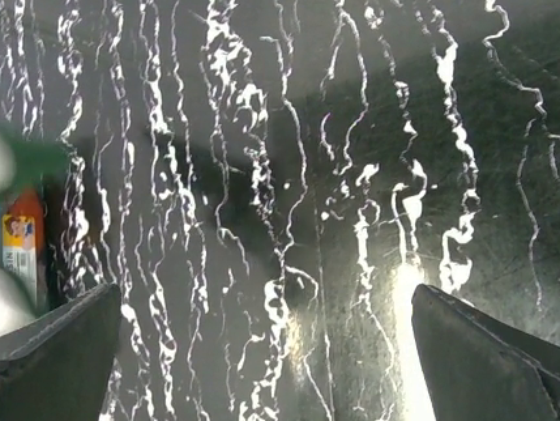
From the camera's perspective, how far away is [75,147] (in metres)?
0.668

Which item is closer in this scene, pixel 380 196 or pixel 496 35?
pixel 496 35

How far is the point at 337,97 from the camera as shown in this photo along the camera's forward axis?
0.445m

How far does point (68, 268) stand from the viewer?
0.672 meters

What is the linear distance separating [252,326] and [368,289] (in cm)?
13.0

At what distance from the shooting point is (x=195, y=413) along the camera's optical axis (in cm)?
53.6

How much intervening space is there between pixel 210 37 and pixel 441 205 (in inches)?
11.70

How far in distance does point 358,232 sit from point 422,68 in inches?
5.46

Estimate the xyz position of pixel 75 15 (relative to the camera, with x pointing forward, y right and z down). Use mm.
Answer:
(671, -269, -256)

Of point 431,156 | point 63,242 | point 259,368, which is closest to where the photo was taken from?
point 431,156

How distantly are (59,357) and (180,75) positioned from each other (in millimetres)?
488

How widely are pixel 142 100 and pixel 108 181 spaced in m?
0.110

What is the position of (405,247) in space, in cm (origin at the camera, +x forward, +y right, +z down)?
(40.7, 9.9, 3.0)

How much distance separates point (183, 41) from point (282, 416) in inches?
15.68

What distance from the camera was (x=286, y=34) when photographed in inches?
18.79

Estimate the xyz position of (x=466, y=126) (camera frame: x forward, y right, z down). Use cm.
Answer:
(38.2, 13.8, -6.2)

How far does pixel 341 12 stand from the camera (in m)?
0.445

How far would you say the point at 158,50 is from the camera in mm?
577

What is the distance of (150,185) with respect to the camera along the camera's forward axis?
58.1 cm

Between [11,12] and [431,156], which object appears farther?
[11,12]

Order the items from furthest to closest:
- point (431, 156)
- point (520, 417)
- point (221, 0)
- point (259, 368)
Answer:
point (221, 0) > point (259, 368) > point (431, 156) > point (520, 417)

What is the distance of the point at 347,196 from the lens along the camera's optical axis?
1.434ft

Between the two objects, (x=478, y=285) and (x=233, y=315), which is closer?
(x=478, y=285)
